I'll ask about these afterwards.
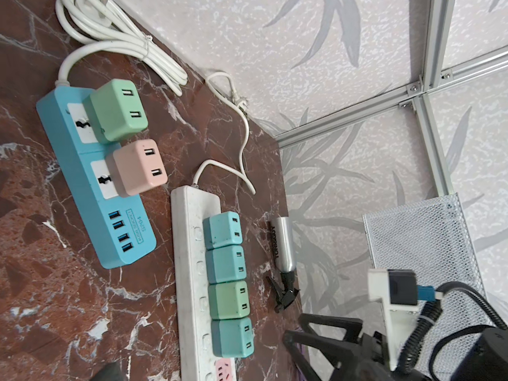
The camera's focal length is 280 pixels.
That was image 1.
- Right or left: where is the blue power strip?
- left
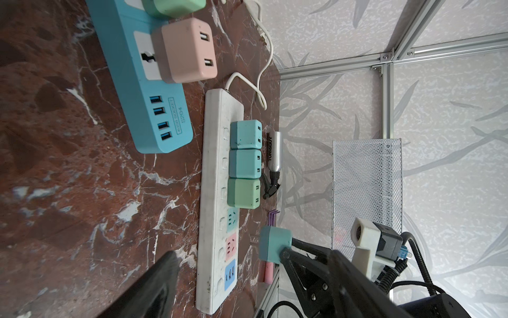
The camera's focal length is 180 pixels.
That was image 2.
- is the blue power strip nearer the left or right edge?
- left
